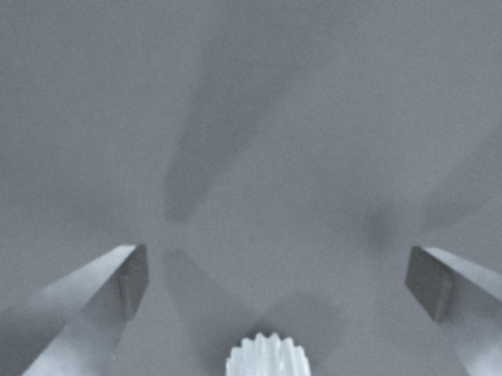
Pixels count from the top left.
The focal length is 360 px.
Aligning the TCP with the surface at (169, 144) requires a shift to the left.
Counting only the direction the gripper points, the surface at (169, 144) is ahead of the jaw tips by 0.013 metres.
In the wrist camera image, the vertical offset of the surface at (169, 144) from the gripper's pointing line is 0.029 metres up.
